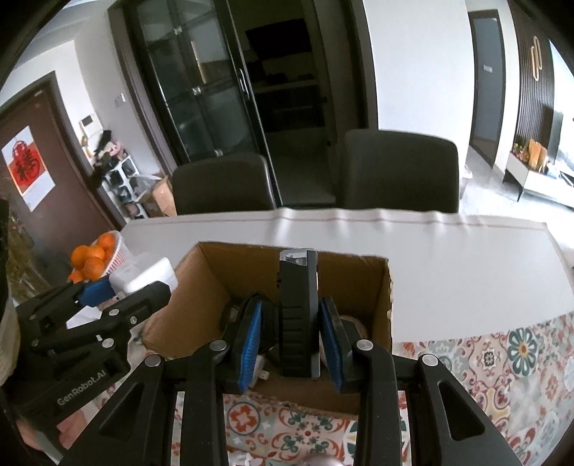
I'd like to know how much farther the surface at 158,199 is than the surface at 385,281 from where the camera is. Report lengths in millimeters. 1329
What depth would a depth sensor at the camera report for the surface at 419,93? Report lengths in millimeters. 798
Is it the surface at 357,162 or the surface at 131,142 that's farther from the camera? surface at 131,142
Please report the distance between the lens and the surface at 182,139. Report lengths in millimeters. 1393
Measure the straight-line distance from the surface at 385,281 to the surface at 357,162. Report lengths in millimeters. 485
